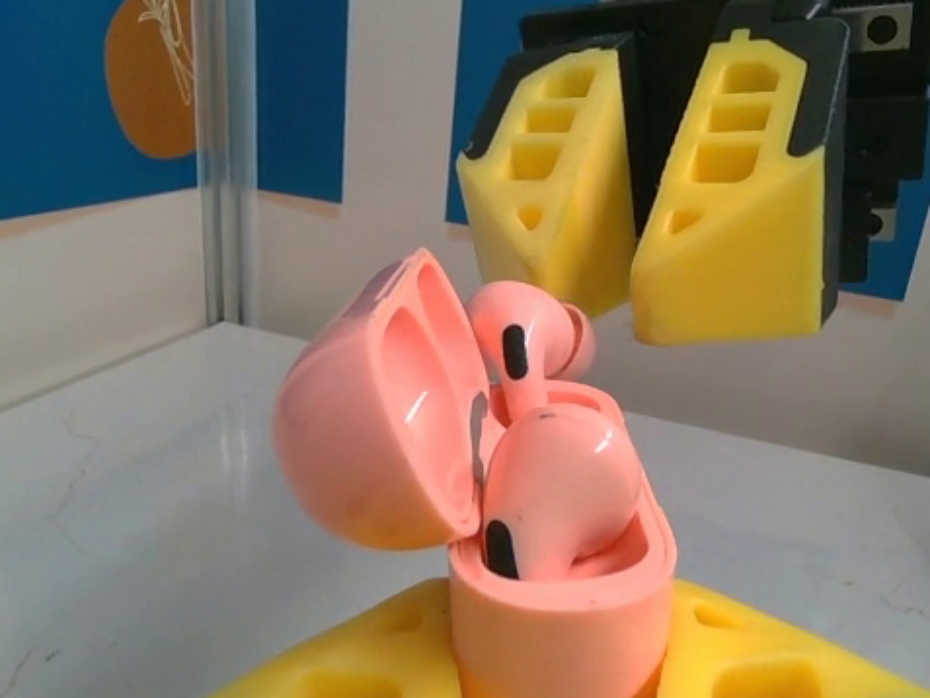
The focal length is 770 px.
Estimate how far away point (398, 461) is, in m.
0.064
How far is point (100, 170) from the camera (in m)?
0.639
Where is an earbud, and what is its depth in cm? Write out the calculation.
Location: (562, 490)
Opposite edges: (486, 492), (638, 492)
Apparent size = 638 - 486 = 152 px
Real size ≈ 1.4 cm
Depth = focal length · real size / apparent size = 770 · 1.4 / 152 = 7.1 cm
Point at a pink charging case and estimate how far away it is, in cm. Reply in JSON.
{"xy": [388, 414], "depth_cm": 6.4}
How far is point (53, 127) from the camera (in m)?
0.588
